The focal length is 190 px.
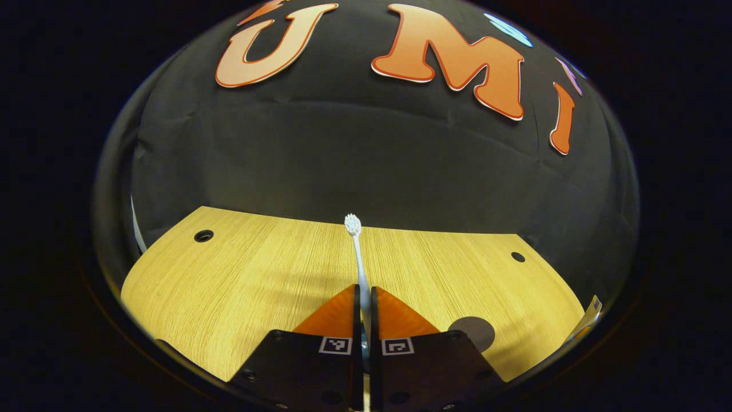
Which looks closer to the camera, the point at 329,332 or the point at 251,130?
the point at 329,332

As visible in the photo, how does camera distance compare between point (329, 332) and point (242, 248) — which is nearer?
point (329, 332)

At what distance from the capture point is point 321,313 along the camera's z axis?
0.318 feet

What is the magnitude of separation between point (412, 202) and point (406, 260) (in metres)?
0.15

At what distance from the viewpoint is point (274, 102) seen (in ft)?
0.90

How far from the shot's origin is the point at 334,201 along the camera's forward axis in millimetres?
415

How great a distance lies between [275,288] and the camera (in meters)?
0.24

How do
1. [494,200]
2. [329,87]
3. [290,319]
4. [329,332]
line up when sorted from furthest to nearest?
[494,200] → [329,87] → [290,319] → [329,332]

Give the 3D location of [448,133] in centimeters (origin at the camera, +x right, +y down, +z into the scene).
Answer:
(17.4, -18.3, 32.6)

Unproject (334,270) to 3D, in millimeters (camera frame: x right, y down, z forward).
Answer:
(-55, 122, 304)

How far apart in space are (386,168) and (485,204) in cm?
29.9

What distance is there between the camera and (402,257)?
0.36 meters

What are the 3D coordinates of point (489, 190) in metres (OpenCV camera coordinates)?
(0.324, -0.056, 0.399)

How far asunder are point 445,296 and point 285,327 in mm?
262

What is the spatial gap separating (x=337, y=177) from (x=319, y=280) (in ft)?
0.78

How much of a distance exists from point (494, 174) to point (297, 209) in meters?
0.50

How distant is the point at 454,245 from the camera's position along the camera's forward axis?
0.42 m

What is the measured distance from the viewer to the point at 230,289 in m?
0.21

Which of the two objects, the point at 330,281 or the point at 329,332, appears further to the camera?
the point at 330,281

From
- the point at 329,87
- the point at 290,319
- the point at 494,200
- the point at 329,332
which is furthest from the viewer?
the point at 494,200

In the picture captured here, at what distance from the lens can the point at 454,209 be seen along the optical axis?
16.78 inches

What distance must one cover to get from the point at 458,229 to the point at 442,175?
0.20 metres

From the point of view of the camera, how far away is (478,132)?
12.23 inches
